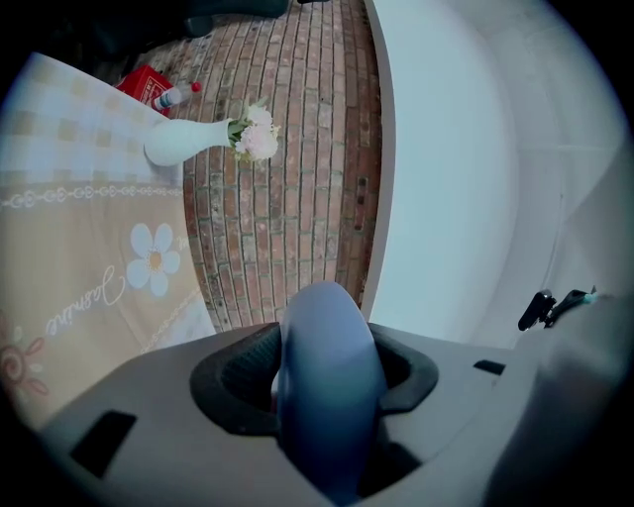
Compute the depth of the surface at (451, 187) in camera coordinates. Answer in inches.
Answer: 22.0 inches
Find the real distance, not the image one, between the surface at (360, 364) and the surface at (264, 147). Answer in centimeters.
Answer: 38.4 centimeters
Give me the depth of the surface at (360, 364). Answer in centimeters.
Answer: 7.3 centimeters
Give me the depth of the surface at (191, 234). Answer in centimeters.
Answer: 56.2 centimeters
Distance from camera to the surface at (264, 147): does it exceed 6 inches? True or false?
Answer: true
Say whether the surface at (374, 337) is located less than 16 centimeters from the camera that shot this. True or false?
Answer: true
